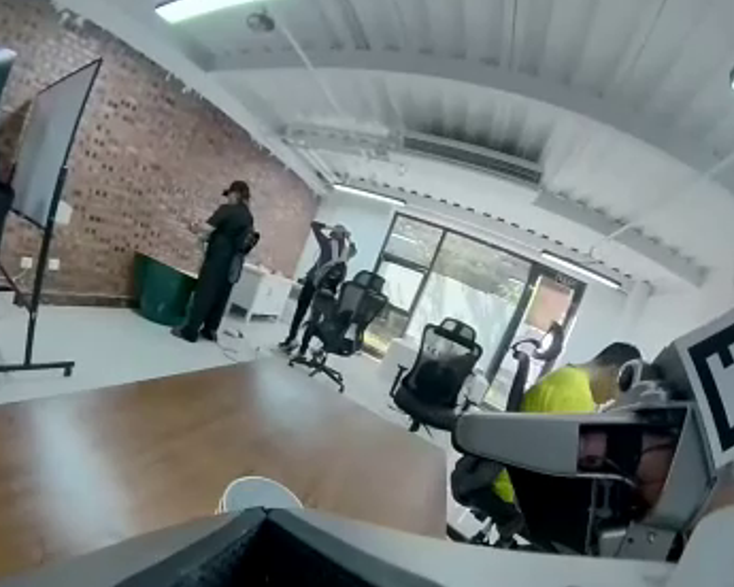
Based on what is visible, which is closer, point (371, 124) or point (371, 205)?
point (371, 124)

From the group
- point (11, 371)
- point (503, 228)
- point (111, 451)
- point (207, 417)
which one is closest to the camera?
point (111, 451)

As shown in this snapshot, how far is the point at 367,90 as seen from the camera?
3.06 meters

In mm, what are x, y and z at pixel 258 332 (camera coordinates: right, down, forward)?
(-1382, 495, 3952)

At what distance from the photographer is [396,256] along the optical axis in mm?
5521

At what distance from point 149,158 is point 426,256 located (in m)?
4.19

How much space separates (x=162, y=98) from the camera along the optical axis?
8.039ft

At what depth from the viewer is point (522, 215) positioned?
4.72m

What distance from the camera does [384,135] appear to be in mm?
3869

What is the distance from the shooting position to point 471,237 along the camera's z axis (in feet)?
17.50

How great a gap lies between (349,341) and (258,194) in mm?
2579

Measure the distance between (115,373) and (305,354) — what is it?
237.5cm

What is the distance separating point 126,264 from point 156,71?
6.264 ft

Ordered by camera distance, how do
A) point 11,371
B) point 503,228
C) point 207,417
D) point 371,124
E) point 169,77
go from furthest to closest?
1. point 503,228
2. point 371,124
3. point 169,77
4. point 11,371
5. point 207,417

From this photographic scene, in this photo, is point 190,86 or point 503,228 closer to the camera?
point 190,86

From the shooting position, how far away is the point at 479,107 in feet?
9.30

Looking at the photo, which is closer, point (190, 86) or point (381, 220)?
point (190, 86)

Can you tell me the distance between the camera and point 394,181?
17.353 ft

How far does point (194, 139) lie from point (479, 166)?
286.4 cm

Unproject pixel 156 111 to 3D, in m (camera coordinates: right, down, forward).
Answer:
(-1.827, -1.813, 2.435)

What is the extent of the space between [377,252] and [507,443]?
541.9 cm

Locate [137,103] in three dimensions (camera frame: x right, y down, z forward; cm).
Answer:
(-188.7, -181.5, 221.8)

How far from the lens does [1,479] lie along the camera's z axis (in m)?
0.15
